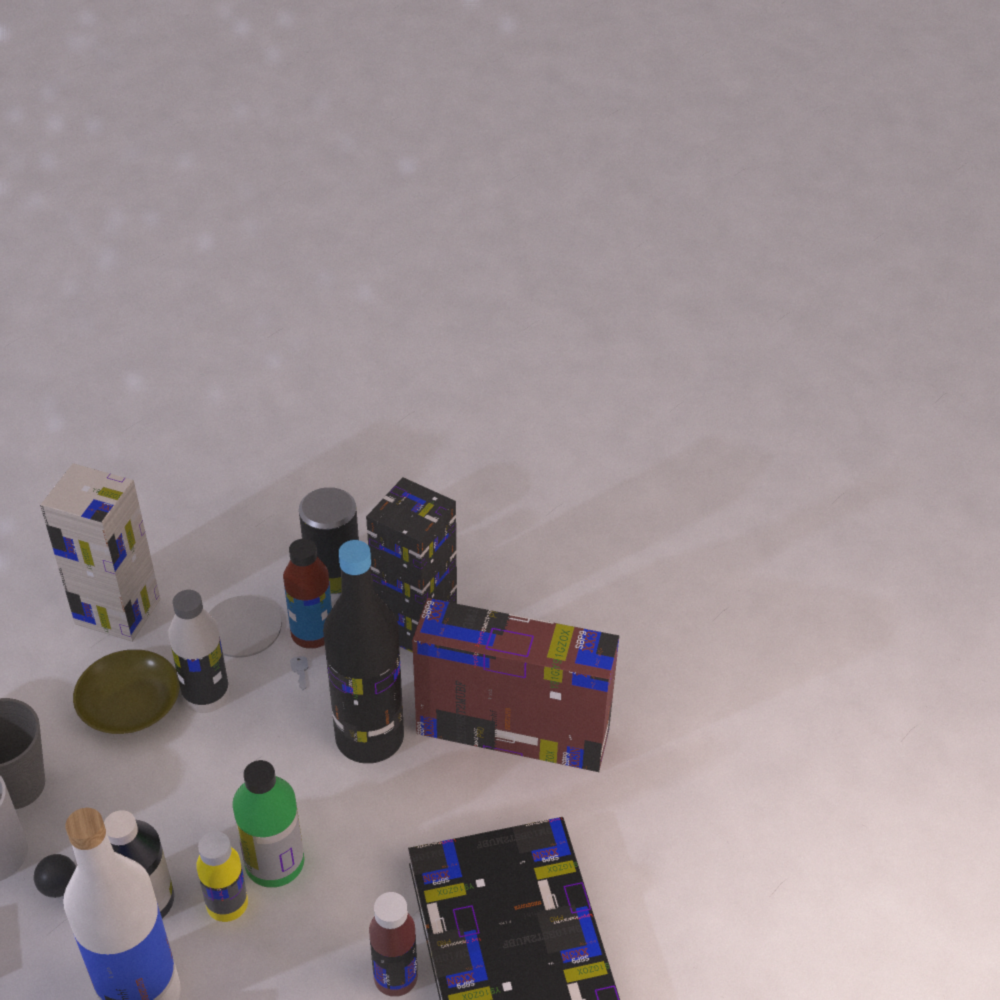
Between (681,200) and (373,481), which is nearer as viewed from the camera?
(373,481)

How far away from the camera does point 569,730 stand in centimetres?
162.8

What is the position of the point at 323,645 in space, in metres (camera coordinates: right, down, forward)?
(-0.204, 0.168, 1.786)

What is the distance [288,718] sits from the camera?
67.49 inches

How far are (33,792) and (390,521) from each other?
470 mm

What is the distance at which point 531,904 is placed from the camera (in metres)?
1.52

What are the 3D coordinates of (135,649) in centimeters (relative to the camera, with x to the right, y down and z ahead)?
(-41.3, 16.9, 175.1)

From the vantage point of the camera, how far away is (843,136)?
8.322 ft

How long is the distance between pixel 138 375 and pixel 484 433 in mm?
485

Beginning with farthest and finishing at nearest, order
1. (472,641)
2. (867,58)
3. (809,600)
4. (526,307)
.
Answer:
1. (867,58)
2. (526,307)
3. (809,600)
4. (472,641)

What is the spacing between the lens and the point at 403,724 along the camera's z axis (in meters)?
1.69

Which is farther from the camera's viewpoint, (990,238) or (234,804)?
(990,238)

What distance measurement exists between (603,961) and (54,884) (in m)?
0.55

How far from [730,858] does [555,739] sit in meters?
0.22

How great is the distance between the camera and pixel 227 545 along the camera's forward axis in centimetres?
189.2

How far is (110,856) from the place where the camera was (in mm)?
1302

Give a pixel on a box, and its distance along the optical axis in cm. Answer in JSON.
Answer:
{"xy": [413, 552], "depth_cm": 164.9}

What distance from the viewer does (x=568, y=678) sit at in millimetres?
1565
